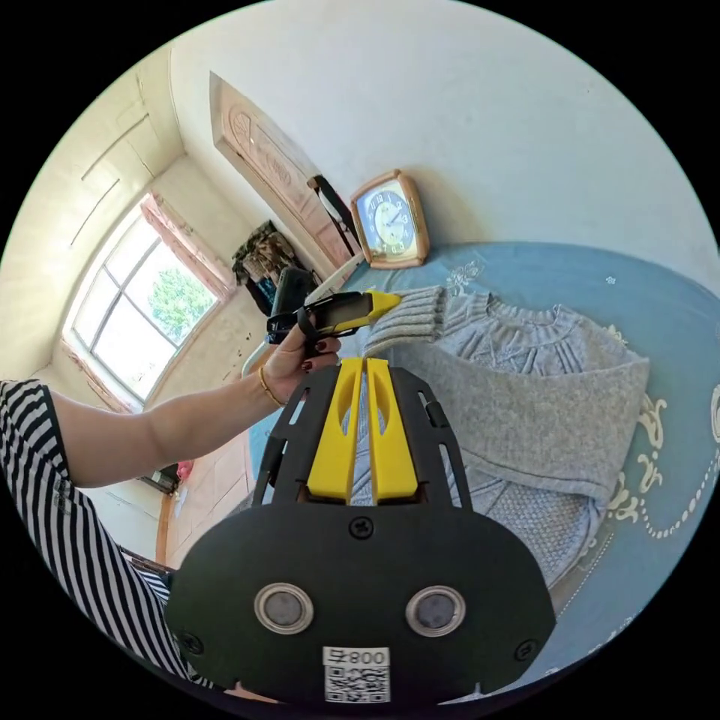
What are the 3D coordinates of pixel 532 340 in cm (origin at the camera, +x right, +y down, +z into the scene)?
(26.6, -4.0, 26.3)

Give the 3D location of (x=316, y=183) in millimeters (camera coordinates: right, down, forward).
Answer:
(-226, -912, 804)

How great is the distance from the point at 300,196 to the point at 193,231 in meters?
1.722

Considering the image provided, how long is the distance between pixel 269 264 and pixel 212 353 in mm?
1465

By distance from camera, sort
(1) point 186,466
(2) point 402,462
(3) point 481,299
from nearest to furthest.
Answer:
(2) point 402,462
(3) point 481,299
(1) point 186,466

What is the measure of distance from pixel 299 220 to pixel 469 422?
6.035 feet

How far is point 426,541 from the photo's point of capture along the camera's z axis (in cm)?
4.1

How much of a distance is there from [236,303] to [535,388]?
109.12 inches

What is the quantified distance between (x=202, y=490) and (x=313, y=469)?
2.705 meters

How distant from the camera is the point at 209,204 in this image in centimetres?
165.5

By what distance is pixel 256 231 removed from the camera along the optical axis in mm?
1613

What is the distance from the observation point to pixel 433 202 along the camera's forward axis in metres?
0.543

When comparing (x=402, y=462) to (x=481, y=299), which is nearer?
(x=402, y=462)

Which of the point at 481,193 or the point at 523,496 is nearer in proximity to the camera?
the point at 523,496

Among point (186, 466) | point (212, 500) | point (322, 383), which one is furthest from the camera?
point (186, 466)

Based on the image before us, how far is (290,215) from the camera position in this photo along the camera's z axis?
1413mm

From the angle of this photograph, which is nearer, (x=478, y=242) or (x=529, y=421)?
(x=529, y=421)

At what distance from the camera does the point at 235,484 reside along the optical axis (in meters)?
1.379

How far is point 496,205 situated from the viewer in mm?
407

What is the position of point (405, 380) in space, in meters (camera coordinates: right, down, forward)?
(0.021, 0.007, 0.100)

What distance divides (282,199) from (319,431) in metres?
1.910

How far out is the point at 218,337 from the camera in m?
2.259

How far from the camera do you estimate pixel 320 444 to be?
2.82 inches
